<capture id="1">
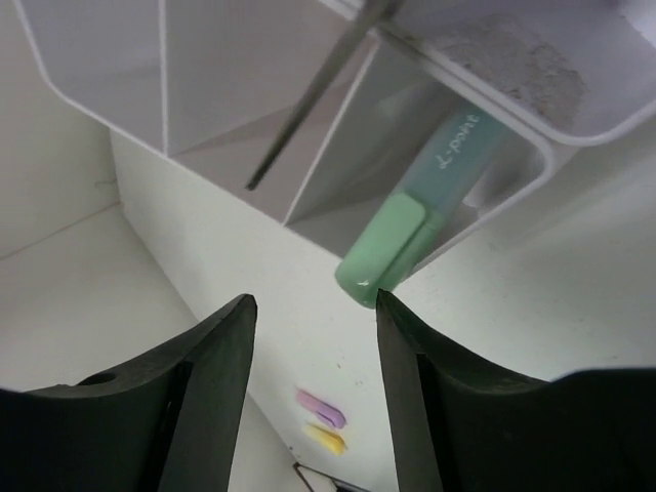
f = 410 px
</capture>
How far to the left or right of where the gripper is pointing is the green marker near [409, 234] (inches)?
1.3 in right

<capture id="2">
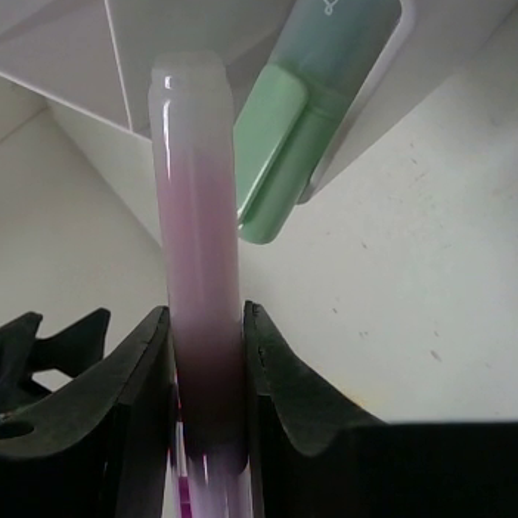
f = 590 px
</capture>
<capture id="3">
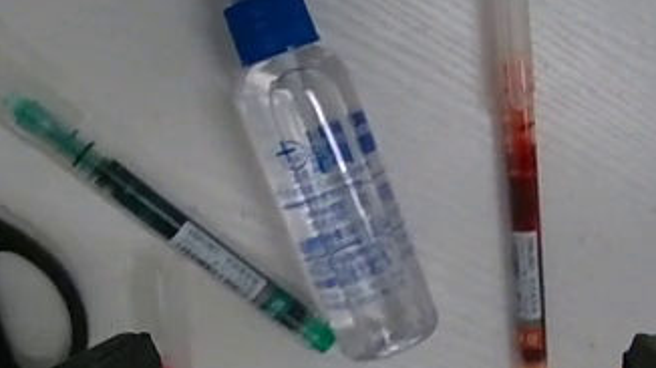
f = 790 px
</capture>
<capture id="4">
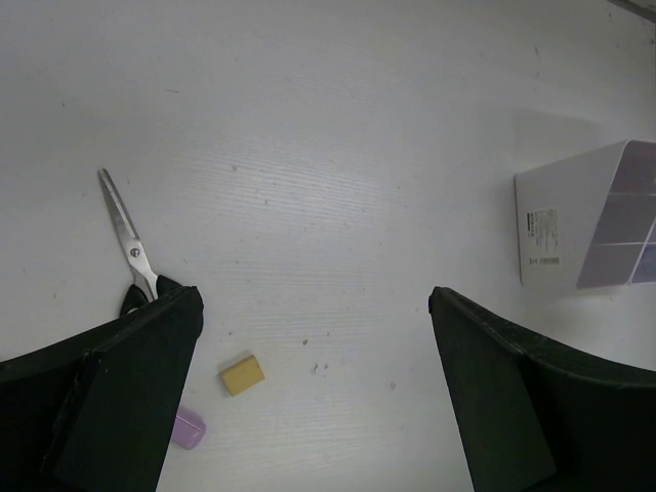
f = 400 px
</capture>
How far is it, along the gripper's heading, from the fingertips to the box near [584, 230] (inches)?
approximately 7.6 in

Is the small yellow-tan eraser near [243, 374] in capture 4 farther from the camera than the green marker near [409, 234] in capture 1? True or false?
true

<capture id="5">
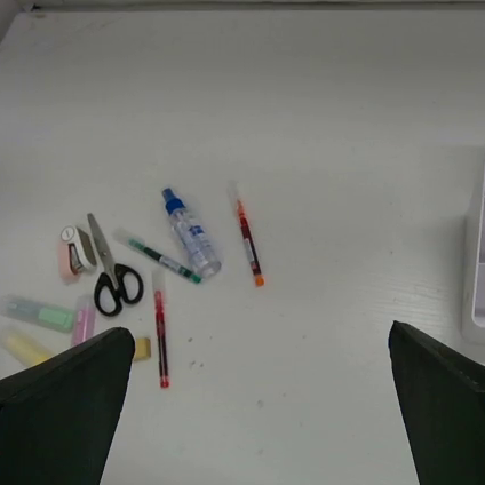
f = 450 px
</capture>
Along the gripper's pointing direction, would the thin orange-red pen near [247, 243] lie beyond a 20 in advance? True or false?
false

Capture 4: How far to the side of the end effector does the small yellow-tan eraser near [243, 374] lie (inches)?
2.7 in left

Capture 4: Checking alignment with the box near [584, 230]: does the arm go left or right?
right

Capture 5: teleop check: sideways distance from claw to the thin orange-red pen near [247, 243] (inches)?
1.0 in left

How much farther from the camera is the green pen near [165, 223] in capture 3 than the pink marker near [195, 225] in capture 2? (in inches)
4.9 in

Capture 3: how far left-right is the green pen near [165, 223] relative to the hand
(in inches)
2.7 in left

